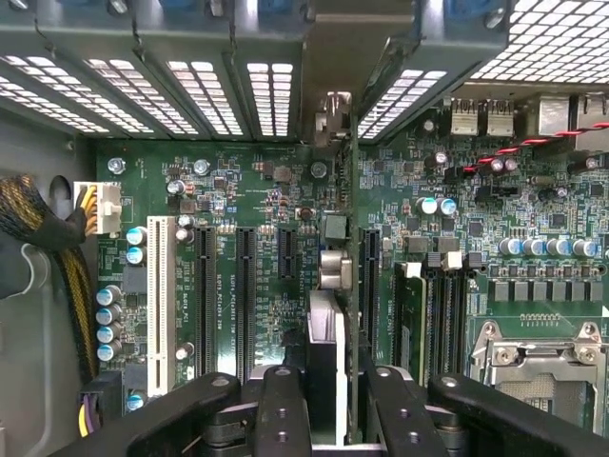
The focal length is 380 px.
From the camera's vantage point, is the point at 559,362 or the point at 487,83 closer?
the point at 487,83

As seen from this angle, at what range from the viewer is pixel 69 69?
3.84 inches

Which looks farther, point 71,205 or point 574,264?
point 574,264

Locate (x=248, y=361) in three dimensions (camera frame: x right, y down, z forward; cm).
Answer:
(-2.8, 6.5, 18.9)

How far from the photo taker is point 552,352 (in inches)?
7.75

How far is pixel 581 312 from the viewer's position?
199 mm

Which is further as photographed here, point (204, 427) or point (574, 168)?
point (574, 168)

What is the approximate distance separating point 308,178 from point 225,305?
76 mm

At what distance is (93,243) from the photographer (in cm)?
18.2

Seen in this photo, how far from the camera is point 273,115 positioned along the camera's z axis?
14.2cm

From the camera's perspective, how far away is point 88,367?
0.181 m

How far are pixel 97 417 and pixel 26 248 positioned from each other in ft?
0.266

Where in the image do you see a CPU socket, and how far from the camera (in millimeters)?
[538, 358], 195 millimeters

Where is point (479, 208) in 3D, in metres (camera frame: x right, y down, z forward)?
(0.092, -0.013, 0.194)

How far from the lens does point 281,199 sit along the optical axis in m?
0.189

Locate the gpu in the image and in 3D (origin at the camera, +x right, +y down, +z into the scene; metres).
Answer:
(328,351), at (0.008, 0.035, 0.111)

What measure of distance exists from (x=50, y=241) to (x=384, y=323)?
0.151m

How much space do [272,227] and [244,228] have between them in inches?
0.56

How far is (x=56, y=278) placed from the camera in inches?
6.41
